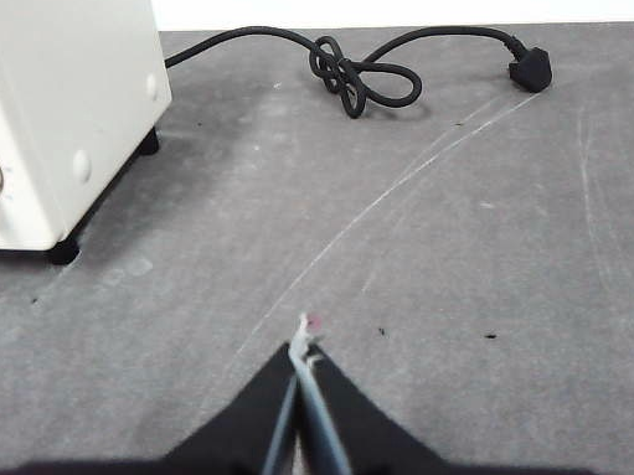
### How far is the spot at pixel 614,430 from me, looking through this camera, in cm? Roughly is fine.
23 centimetres

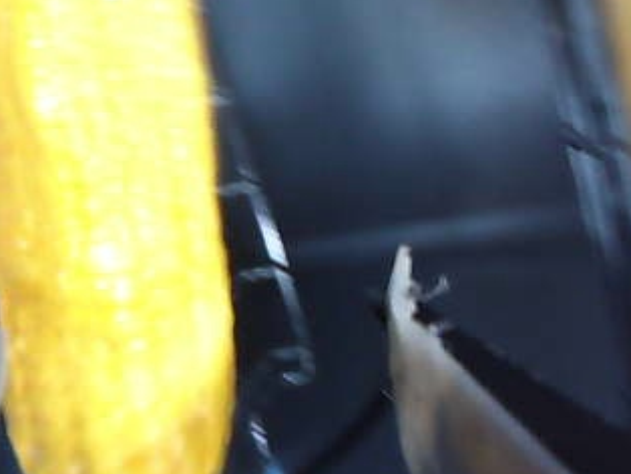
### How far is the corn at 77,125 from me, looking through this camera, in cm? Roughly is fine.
12 centimetres

